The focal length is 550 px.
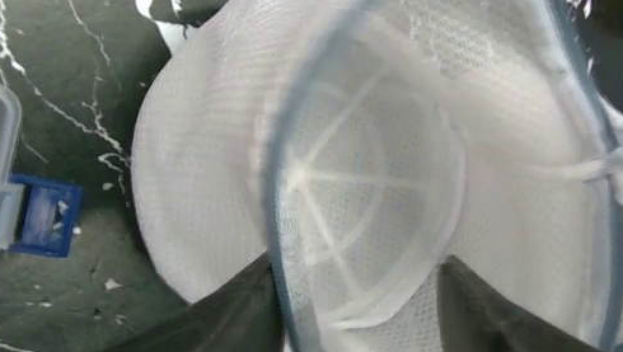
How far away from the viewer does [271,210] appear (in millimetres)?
126

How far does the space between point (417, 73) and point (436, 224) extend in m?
0.056

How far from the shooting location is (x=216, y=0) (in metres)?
0.248

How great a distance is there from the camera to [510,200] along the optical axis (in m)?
0.180

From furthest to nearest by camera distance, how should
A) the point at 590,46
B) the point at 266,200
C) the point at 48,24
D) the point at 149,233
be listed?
the point at 590,46
the point at 149,233
the point at 48,24
the point at 266,200

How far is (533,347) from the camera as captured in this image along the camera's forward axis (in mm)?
79

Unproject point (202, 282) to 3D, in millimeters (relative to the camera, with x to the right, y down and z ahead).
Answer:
(-41, 41, 214)

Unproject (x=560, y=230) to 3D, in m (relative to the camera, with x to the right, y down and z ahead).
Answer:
(0.081, 0.018, 0.170)

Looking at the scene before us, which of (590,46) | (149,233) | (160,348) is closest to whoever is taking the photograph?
(160,348)

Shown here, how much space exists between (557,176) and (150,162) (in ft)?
0.494

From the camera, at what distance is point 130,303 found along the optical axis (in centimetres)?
24.9

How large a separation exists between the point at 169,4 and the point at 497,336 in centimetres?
20.2

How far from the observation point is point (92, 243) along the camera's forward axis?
0.237 meters

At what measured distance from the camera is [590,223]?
165 mm

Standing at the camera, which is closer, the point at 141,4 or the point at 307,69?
the point at 307,69

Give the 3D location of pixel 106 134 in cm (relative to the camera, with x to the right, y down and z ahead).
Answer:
(-8.2, -1.7, 23.3)

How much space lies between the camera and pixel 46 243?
7.95 inches

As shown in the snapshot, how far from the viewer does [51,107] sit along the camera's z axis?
8.71 inches

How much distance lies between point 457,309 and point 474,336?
0.061ft

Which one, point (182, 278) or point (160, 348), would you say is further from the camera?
point (182, 278)

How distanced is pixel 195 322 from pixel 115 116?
158 mm

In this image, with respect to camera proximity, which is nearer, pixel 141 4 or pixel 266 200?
pixel 266 200

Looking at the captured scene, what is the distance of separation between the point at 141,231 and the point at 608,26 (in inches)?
14.91
